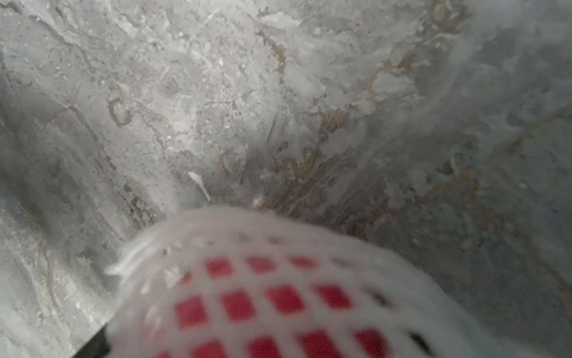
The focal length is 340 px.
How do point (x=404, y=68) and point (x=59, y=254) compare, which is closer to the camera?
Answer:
point (x=404, y=68)
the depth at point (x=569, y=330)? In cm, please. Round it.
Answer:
11
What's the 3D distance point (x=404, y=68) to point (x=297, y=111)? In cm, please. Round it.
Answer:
4
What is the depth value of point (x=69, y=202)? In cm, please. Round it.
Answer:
17
